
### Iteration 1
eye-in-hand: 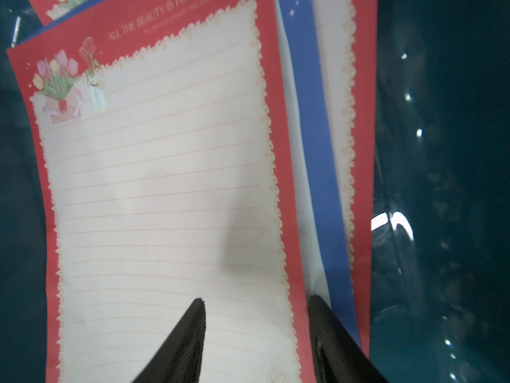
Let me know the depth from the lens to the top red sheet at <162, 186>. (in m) 0.112 metres

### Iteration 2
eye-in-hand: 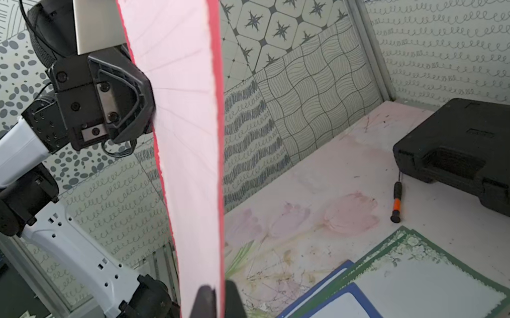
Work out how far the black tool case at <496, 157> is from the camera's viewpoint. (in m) 0.584 metres
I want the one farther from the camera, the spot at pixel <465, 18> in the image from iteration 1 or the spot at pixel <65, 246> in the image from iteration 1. the spot at pixel <65, 246> in the image from iteration 1
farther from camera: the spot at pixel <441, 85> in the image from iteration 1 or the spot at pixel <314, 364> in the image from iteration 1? the spot at pixel <314, 364> in the image from iteration 1
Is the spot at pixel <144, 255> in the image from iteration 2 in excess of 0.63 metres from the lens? yes
